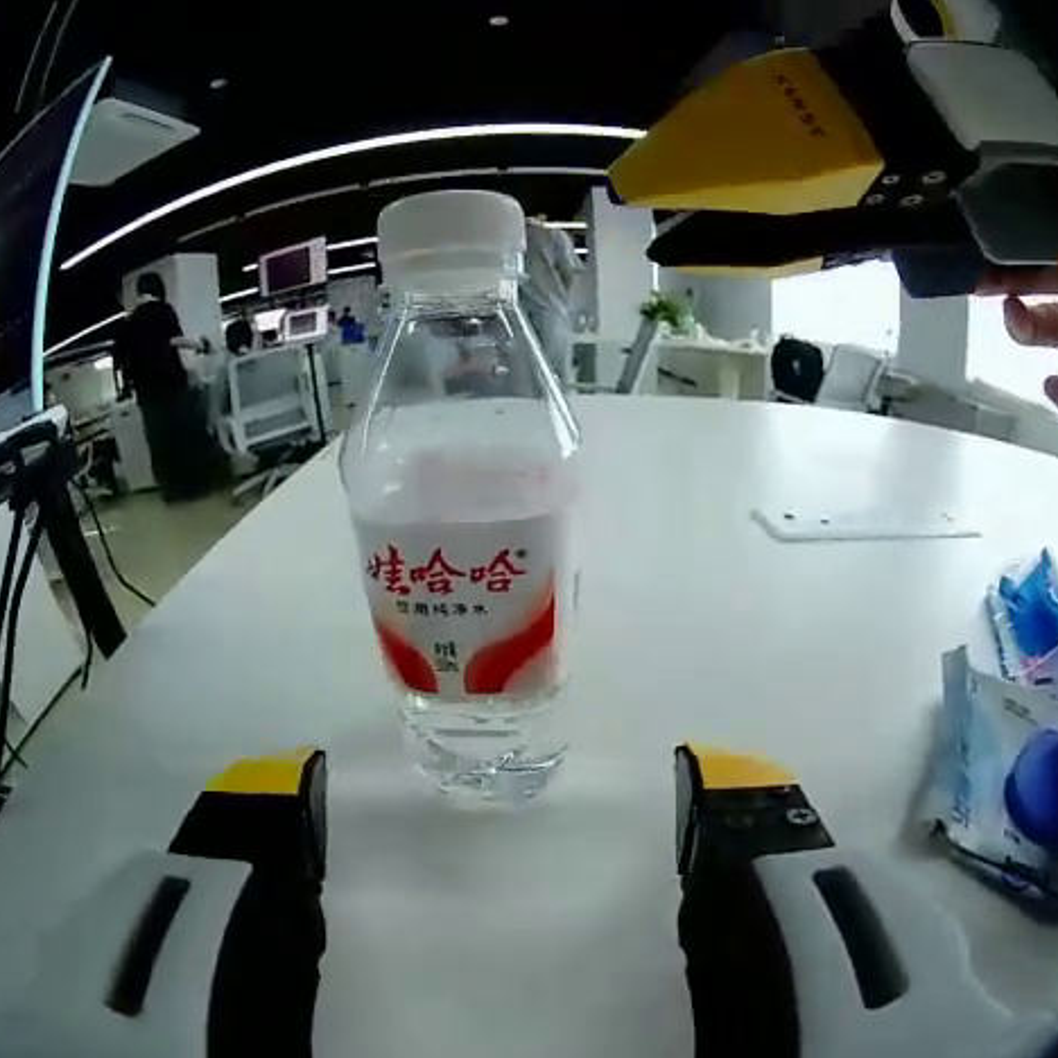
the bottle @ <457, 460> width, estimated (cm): 4.9
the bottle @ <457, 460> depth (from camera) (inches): 3.6
